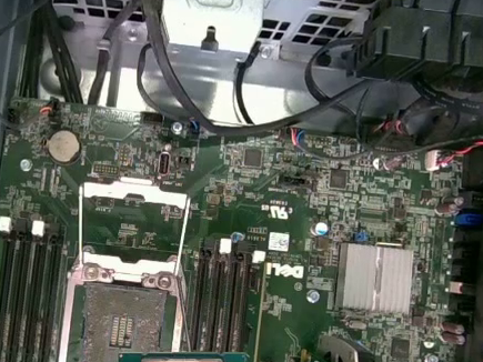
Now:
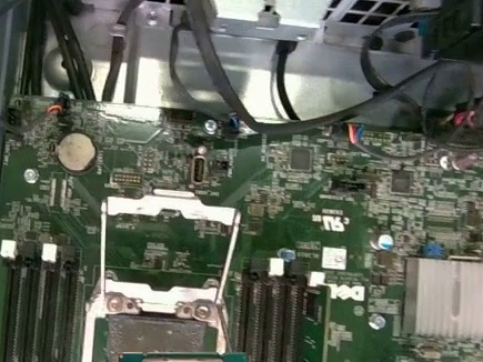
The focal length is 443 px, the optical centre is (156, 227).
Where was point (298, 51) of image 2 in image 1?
[255, 66]
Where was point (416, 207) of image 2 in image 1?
[351, 200]
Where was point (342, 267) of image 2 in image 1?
[285, 249]
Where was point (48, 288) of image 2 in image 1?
[37, 258]
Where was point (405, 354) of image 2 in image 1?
[336, 325]
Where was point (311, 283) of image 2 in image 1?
[254, 260]
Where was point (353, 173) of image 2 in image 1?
[297, 170]
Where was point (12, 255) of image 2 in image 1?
[8, 230]
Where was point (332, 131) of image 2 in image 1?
[280, 134]
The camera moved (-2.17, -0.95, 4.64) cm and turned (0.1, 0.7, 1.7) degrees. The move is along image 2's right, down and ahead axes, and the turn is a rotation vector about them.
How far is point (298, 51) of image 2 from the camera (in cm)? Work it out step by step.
Same point in image 1: (255, 66)
Lens distortion: small
Without the rotation = (255, 66) rotated by (-0.1, -0.7, -1.7) degrees = (244, 65)
Disparity in x = 244 - 298 = -54 px
Pixels from centre = 244 - 156 = 88 px
Depth = (focal length * move right - pixels from centre * move ahead) / disparity = (443 * (-2.17) - 88 * 4.64) / (-54) = (-961.31 - 408.32) / (-54) = -1369.63 / (-54) = 25.4 cm
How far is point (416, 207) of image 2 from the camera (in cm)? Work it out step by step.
Same point in image 1: (351, 200)
Lens distortion: small
Without the rotation = (351, 200) rotated by (-0.1, -0.7, -1.7) degrees = (344, 195)
Disparity in x = 344 - 416 = -72 px
Pixels from centre = 344 - 156 = 188 px
Depth = (focal length * move right - pixels from centre * move ahead) / disparity = (443 * (-2.17) - 188 * 4.64) / (-72) = (-961.31 - 872.32) / (-72) = -1833.63 / (-72) = 25.5 cm
